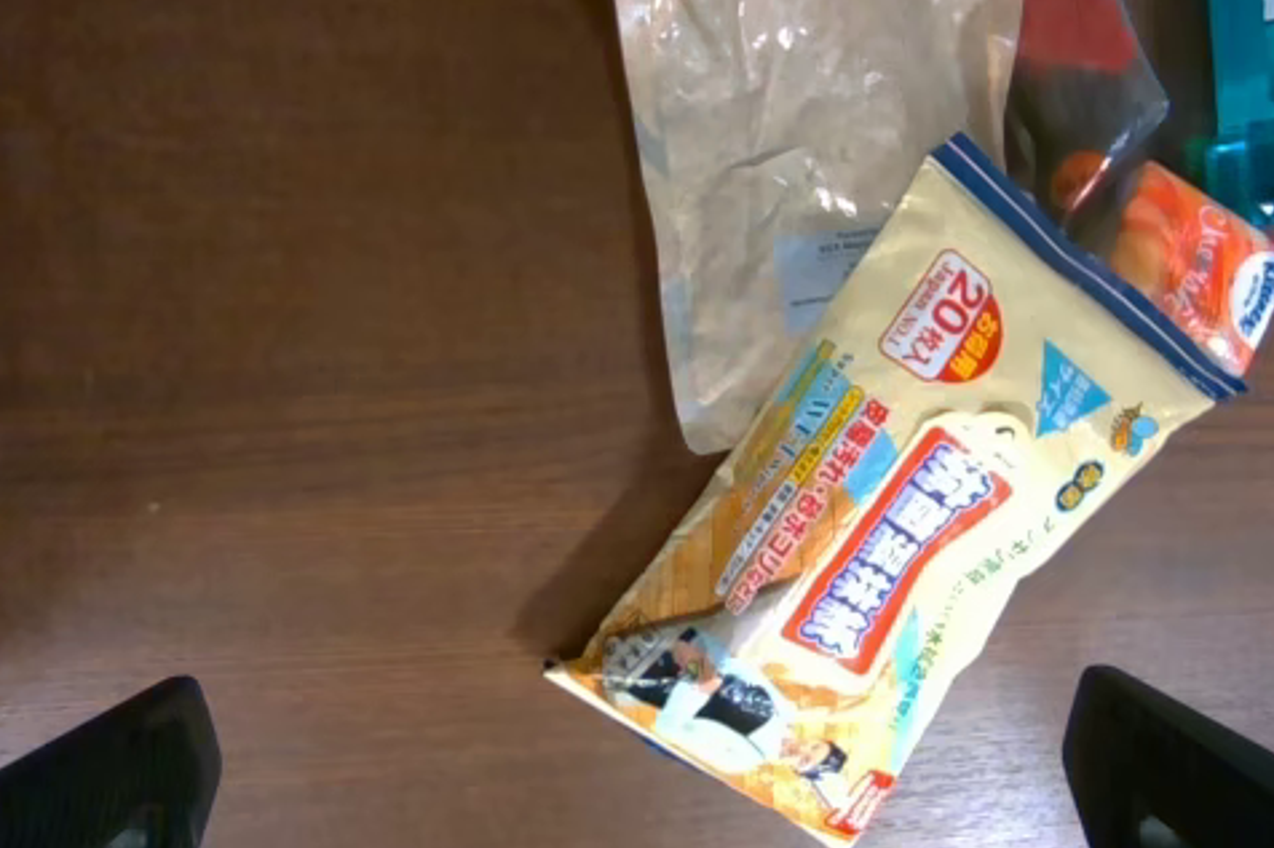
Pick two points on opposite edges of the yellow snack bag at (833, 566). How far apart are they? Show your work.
Actual size ≈ 21.4 cm
Edge pixels: (673, 753), (1096, 260)
Apparent size = √((1096 − 673)² + (753 − 260)²) = 650 px
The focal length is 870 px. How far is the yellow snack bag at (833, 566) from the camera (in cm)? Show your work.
Depth = focal length × actual size ÷ apparent size = 870 × 21.4 ÷ 650 = 28.6 cm
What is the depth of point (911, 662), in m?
0.299
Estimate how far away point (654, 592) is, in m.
0.293
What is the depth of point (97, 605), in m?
0.285
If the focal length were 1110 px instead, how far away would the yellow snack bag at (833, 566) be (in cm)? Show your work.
Depth = focal length × actual size ÷ apparent size = 1110 × 21.4 ÷ 650 = 36.5 cm
